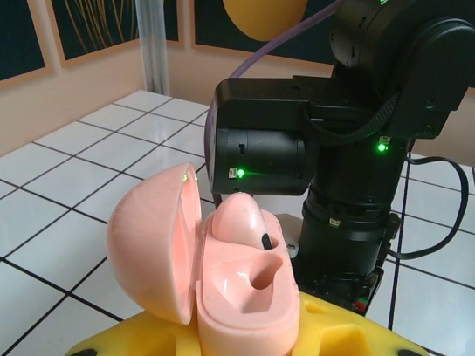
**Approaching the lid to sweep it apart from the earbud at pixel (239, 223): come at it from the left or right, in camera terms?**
right

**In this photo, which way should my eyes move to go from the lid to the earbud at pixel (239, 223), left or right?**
right

